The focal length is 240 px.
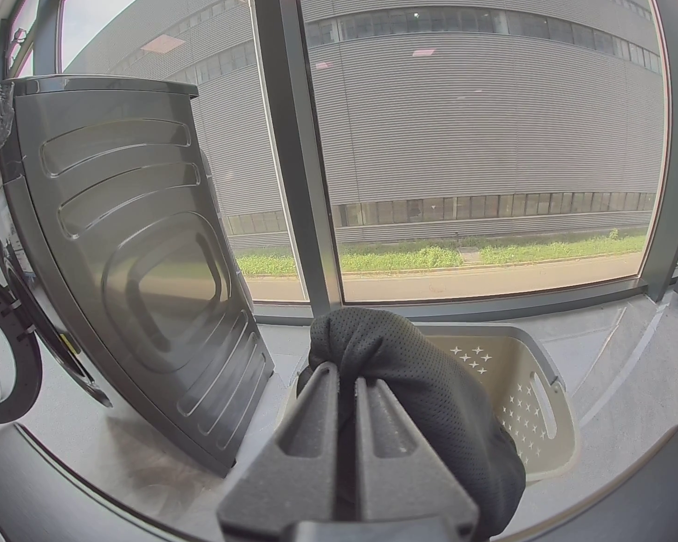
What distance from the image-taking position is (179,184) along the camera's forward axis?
402 mm

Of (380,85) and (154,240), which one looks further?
(380,85)

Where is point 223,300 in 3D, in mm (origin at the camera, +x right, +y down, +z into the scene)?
(-276, 77, 551)

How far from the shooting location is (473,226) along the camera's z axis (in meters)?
0.728

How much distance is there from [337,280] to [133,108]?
73.4 centimetres

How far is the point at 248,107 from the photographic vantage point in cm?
61.0

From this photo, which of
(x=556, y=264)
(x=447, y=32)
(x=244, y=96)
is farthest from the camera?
(x=556, y=264)

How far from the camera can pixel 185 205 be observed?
424 millimetres

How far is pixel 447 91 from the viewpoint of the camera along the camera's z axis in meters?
0.527

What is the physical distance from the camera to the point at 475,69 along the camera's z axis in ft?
1.550

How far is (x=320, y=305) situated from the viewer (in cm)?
76.2

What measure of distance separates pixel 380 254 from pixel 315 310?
0.298 meters

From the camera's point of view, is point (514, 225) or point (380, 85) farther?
point (514, 225)

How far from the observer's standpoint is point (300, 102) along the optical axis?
20.48 inches

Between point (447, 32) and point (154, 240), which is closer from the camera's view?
point (154, 240)

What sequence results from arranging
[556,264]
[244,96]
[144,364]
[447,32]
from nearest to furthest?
[144,364], [447,32], [244,96], [556,264]

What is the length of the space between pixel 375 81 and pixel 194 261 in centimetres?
66.5

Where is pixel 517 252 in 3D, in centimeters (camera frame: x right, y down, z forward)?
(63.8, -5.0, 74.1)

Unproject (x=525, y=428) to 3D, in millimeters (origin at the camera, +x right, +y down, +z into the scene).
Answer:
(281, 254, 282)

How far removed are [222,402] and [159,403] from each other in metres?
0.188

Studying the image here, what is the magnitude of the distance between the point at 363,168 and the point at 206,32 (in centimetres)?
71.2

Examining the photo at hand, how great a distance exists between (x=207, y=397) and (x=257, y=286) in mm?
514

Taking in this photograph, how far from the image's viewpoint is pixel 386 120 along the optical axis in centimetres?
60.8
